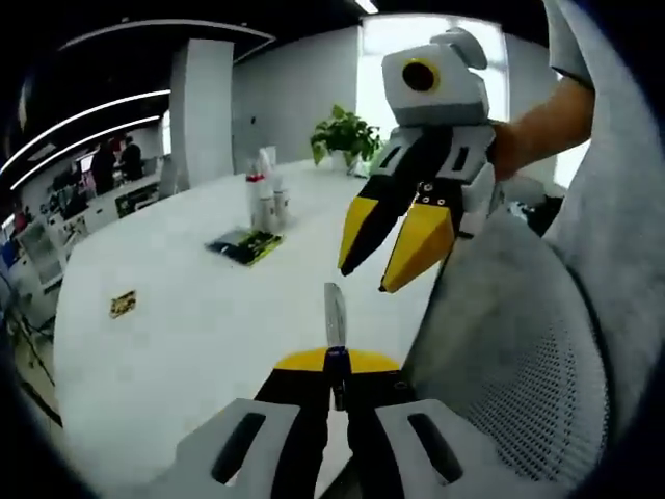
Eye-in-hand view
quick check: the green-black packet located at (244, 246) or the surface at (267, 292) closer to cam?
The surface at (267, 292) is closest.
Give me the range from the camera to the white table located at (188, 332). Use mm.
230 mm, roughly.
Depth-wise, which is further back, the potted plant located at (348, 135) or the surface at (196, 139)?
Farther: the surface at (196, 139)
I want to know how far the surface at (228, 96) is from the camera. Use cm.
It's 219.3 cm away.
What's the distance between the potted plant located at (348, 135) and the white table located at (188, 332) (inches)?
About 42.5 in, straight-line.
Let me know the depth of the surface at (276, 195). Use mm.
Roughly 470 mm from the viewpoint.
